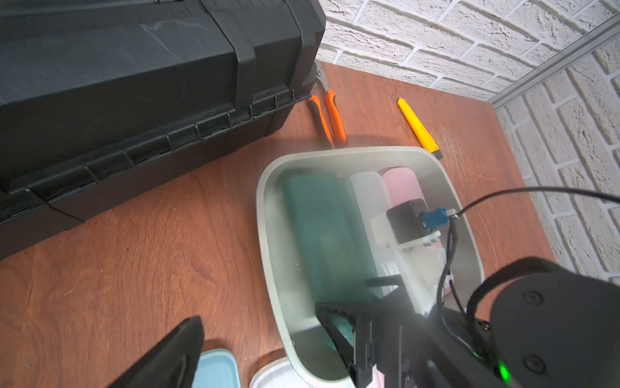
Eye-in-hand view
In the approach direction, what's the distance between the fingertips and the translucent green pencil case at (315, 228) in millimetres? Approximately 192 millimeters
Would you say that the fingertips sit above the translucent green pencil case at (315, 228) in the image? No
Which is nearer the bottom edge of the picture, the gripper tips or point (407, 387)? Point (407, 387)
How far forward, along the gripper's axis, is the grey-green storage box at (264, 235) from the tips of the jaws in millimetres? Approximately 136 millimeters
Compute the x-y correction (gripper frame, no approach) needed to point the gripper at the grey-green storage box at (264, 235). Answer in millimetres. Left 45 millimeters, down 54 millimeters
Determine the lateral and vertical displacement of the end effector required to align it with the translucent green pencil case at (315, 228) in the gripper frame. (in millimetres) Right 14 millimeters, down 83 millimeters
